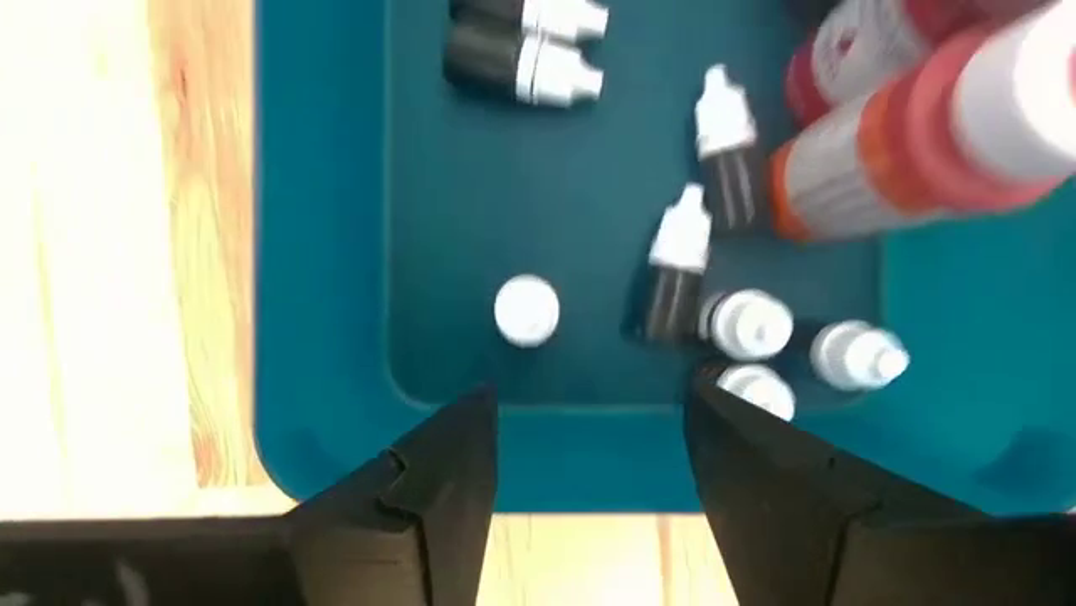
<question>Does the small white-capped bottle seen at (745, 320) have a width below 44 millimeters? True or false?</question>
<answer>True.</answer>
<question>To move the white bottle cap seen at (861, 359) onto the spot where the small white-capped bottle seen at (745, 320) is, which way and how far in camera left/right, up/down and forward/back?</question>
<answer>Left: 30 millimeters, up: 10 millimeters and forward: 2 millimeters.</answer>
